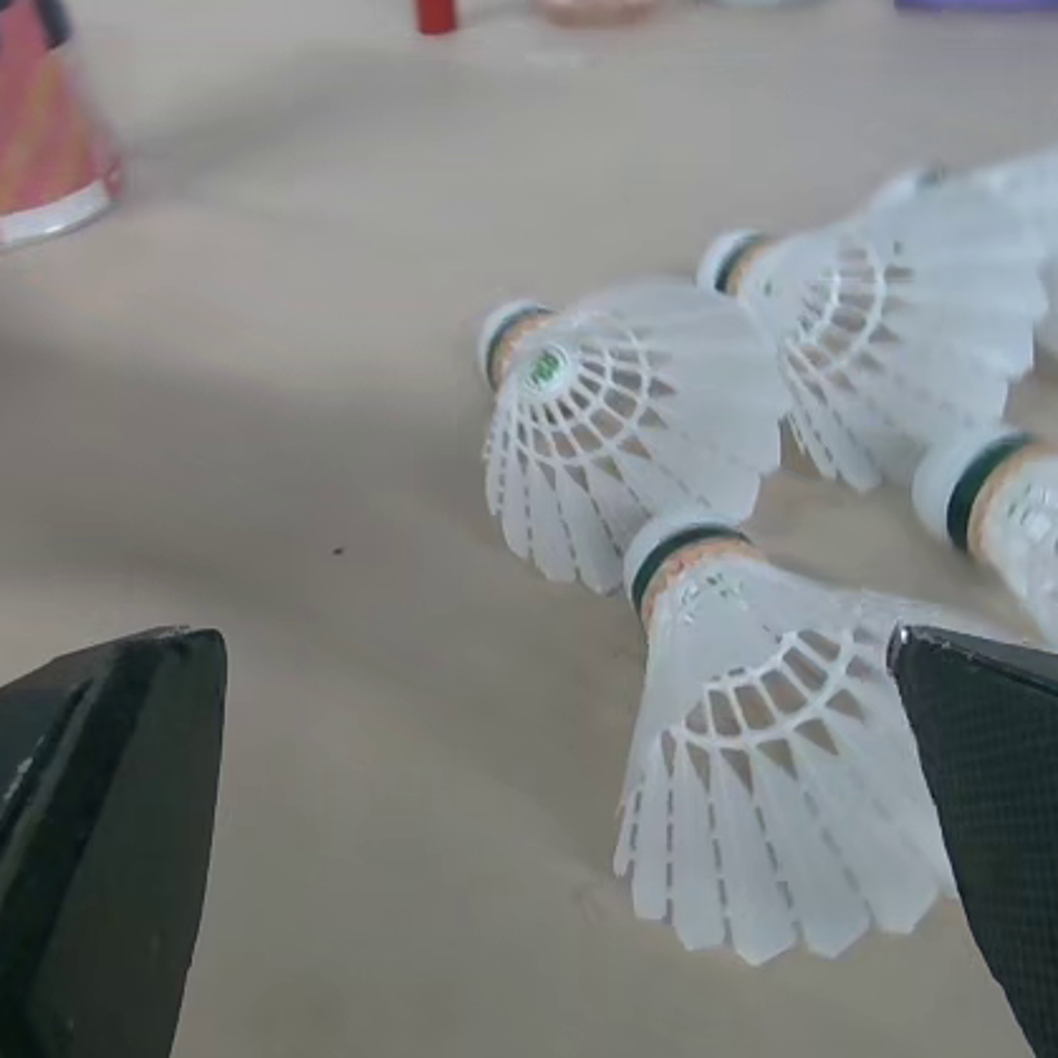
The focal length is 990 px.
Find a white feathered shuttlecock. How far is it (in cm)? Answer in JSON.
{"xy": [778, 826], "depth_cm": 15.2}
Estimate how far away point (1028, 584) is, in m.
0.179
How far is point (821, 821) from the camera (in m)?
0.150
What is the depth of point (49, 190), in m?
0.341
